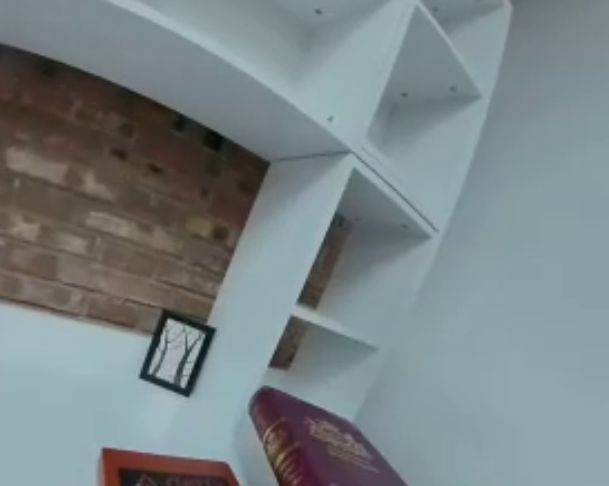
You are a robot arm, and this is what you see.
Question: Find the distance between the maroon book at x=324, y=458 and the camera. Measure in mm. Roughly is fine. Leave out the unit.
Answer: 280

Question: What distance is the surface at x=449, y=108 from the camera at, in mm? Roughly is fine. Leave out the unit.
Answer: 801

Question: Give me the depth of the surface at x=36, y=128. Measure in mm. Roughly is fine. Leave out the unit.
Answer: 515

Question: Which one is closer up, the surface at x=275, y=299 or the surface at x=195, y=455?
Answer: surface at x=195, y=455

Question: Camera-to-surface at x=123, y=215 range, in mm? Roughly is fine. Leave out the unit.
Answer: 625

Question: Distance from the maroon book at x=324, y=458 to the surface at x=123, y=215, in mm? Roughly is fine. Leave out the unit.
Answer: 578

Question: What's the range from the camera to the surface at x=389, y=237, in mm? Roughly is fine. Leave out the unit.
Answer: 779

